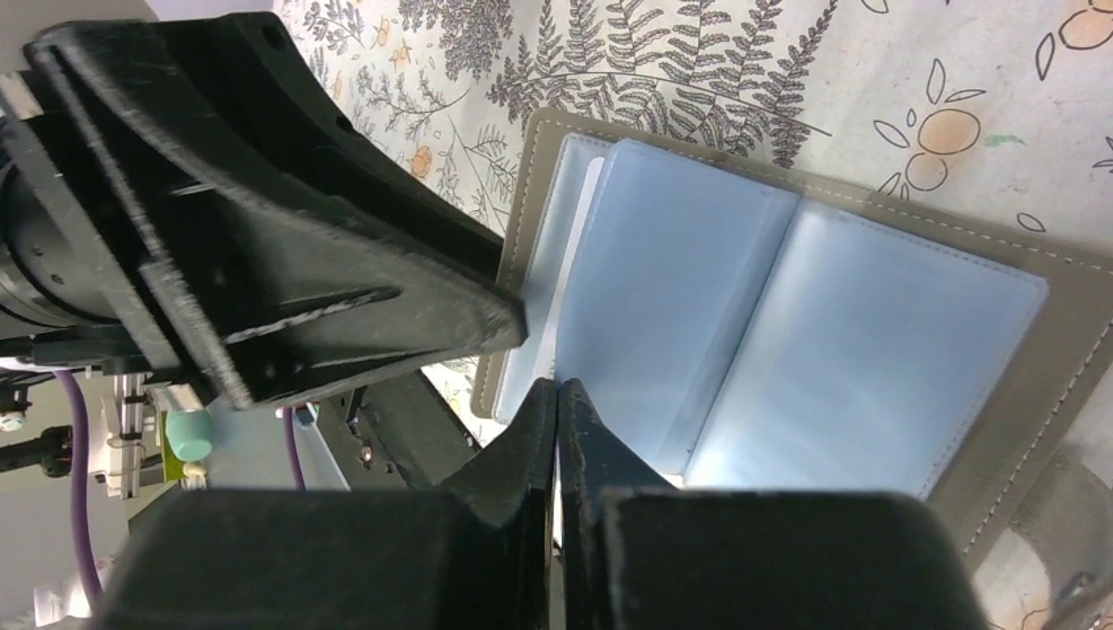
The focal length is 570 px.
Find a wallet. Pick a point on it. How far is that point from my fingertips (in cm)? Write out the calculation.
Where the fingertips would meet: pixel (558, 391), depth ~ 14.9 cm
Wallet: pixel (870, 269), depth ~ 12.8 cm
Forward = object depth - fingertip depth = 12.8 - 14.9 = -2.1 cm
Right of the fingertips ~ 7.1 cm
Down from the fingertips ~ -3.0 cm
Distance = sqrt(forward**2 + right**2 + down**2) = sqrt((-2.1)**2 + 7.1**2 + (-3.0)**2) = 8.0 cm
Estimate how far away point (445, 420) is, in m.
0.301
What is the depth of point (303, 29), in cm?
42.4
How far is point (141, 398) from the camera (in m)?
1.093
